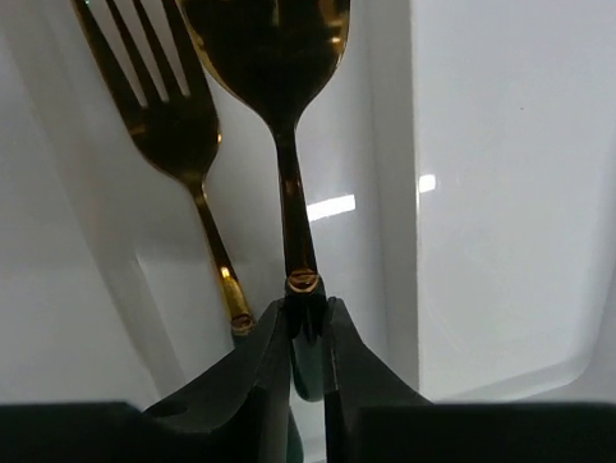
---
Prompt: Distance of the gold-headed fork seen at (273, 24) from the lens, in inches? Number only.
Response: 4.3

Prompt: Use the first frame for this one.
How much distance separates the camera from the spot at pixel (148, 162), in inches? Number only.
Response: 5.4

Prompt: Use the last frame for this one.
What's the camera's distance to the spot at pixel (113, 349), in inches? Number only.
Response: 6.6

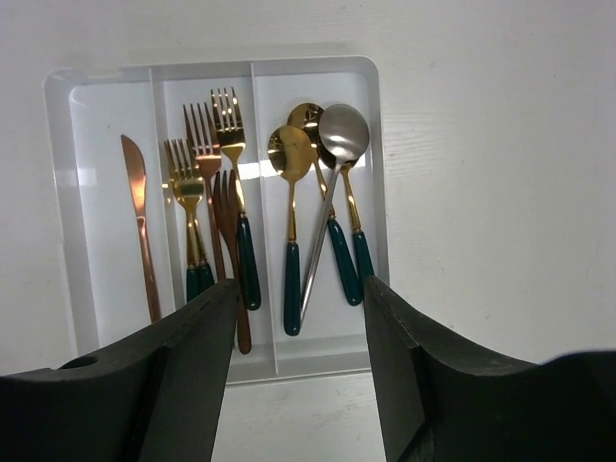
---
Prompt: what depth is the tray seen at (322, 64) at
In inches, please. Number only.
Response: 13.3

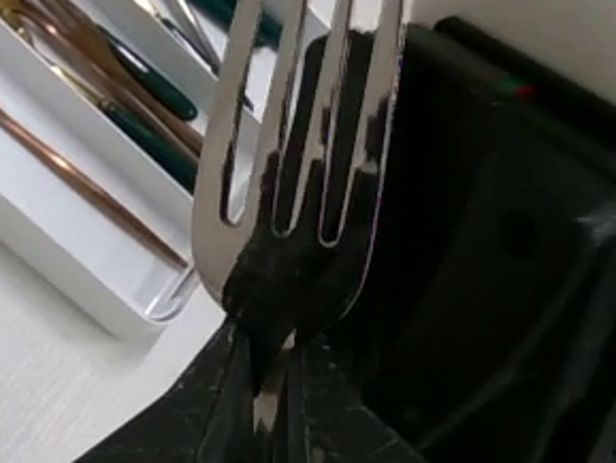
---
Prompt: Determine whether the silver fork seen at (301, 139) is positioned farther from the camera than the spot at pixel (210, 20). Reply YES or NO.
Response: NO

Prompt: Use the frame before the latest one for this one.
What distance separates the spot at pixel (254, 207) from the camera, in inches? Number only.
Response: 13.8

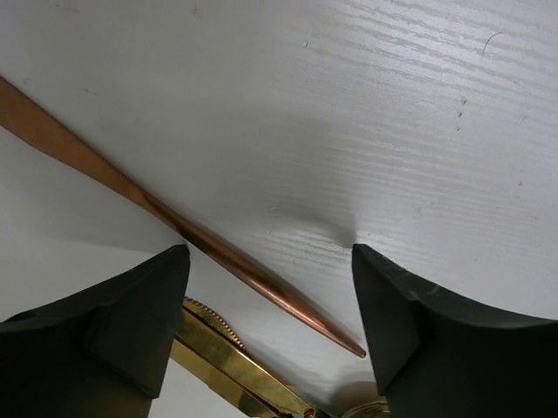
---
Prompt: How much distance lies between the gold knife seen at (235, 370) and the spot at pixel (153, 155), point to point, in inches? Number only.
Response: 4.8

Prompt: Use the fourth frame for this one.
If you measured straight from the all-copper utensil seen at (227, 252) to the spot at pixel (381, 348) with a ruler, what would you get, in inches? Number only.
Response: 3.0

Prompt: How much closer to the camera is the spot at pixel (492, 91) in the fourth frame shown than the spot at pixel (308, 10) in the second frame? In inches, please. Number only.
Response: 8.7

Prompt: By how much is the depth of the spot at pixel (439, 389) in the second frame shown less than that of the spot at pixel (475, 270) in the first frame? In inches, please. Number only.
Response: 5.0

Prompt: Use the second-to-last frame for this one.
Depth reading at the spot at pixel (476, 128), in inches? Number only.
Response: 5.7

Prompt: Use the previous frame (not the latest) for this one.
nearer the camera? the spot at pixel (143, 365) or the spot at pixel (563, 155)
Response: spot at pixel (563, 155)

